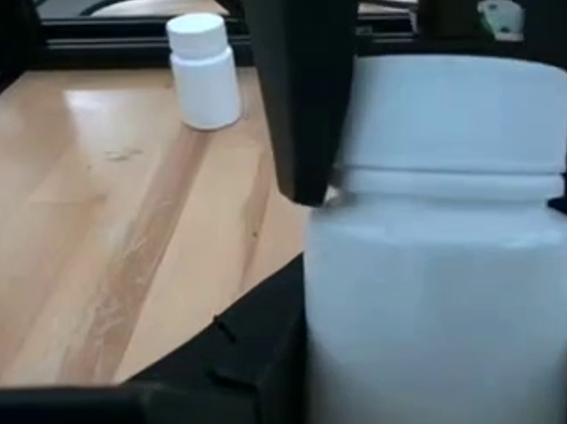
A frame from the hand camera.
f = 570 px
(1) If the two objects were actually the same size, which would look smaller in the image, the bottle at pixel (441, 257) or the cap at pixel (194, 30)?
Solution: the cap
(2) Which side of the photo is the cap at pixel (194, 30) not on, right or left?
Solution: right
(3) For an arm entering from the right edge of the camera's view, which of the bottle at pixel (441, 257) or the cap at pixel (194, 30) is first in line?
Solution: the bottle
